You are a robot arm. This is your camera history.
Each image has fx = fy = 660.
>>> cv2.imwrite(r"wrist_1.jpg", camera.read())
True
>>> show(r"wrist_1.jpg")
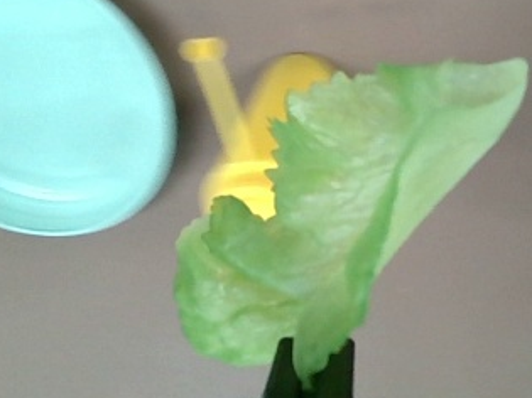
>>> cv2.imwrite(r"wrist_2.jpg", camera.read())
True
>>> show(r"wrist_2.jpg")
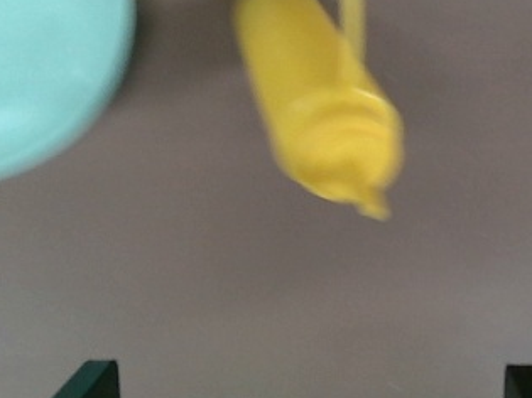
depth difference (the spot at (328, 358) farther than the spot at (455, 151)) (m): 0.10
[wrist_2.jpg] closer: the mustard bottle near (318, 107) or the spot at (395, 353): mustard bottle near (318, 107)
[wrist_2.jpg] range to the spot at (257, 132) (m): 0.40
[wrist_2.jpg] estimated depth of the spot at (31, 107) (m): 0.36
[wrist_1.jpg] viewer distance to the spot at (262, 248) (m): 0.15
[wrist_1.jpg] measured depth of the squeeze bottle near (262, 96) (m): 0.36
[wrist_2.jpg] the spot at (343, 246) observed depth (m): 0.47
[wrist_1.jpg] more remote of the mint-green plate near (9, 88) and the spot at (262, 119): mint-green plate near (9, 88)
